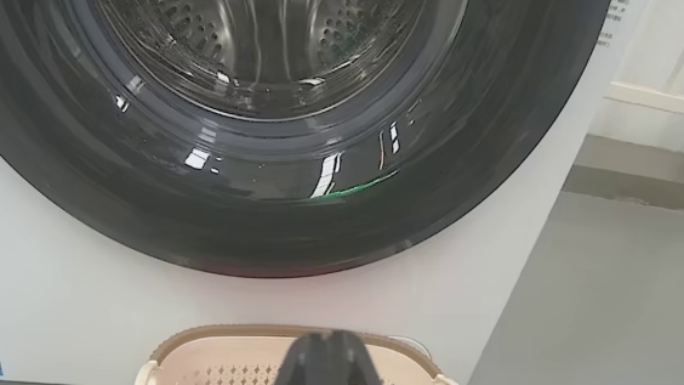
Between point (352,130) and point (647,47), the nearer to the camera turns out to be point (352,130).
In camera coordinates, point (480,52) has a depth of 48 cm.
Point (226,383) sits 61 cm from the camera.
Depth-wise, point (100,374) exceeds point (77,122) by 15 cm.
The direct distance between point (226,383) and point (77,122) works out to 30 cm.
